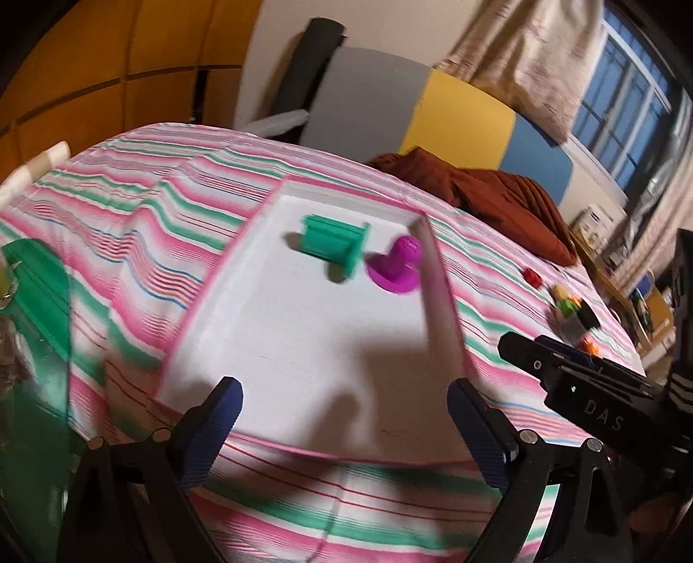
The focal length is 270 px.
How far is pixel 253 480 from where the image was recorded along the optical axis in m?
0.12

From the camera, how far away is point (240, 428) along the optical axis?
0.438 feet

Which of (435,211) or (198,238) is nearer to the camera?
(198,238)

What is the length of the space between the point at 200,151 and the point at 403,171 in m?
0.39

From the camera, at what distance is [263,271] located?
0.723 ft

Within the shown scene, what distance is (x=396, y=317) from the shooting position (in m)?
0.22

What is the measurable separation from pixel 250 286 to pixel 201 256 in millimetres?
63

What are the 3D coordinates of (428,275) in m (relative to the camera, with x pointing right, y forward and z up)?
(0.088, 0.268, 0.028)

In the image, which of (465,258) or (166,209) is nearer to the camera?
(166,209)

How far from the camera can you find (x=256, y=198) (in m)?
0.30

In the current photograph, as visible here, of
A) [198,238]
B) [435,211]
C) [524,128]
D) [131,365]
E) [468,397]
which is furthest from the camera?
[524,128]

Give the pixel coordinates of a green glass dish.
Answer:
[39, 303]

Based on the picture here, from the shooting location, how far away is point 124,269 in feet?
0.52

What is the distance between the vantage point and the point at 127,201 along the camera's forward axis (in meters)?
0.24

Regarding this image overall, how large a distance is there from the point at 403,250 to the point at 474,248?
0.22 metres

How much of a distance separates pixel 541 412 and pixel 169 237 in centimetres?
41.8

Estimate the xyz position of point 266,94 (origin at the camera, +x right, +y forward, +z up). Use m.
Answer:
(-0.394, 0.995, 1.054)

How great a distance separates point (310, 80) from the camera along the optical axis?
80.2cm
